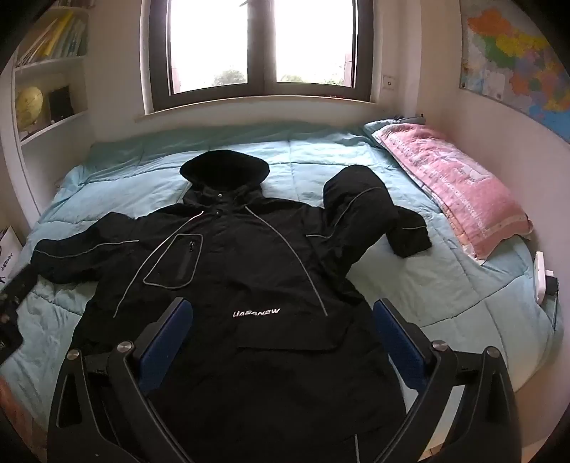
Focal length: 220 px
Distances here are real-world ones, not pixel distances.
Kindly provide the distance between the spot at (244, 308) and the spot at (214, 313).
~0.048 m
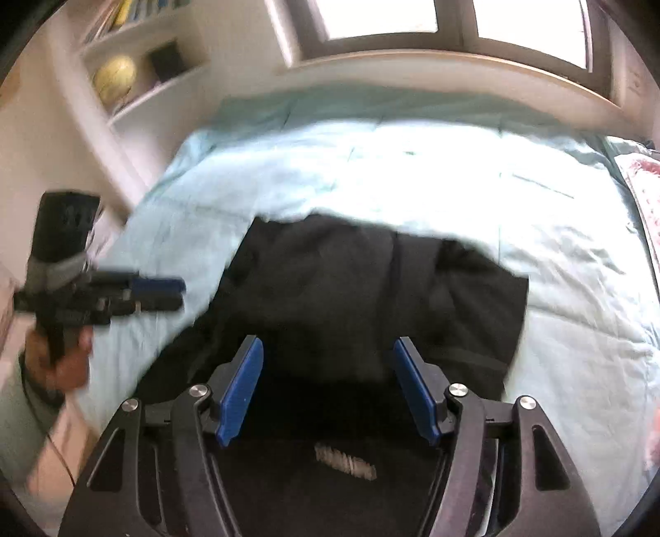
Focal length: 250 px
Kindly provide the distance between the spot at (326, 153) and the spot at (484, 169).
~0.378 m
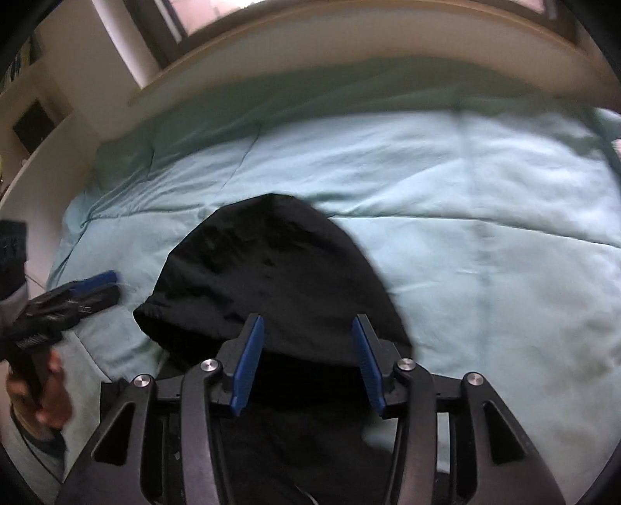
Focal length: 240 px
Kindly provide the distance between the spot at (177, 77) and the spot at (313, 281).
~0.618 m
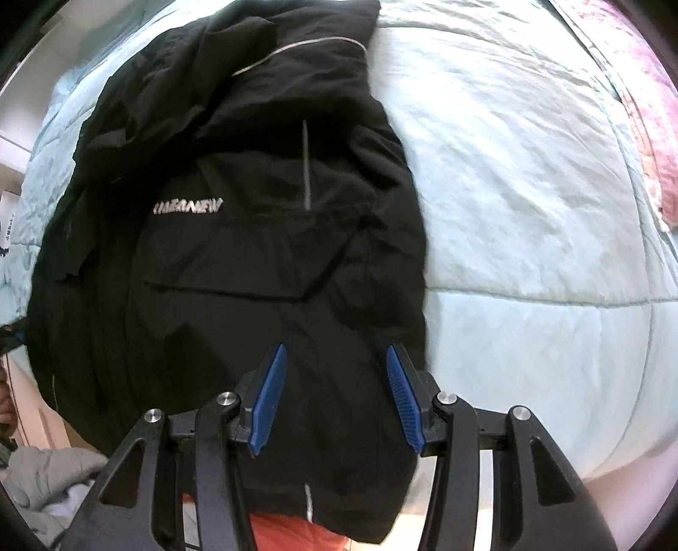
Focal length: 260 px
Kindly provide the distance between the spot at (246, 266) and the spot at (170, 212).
~0.107 m
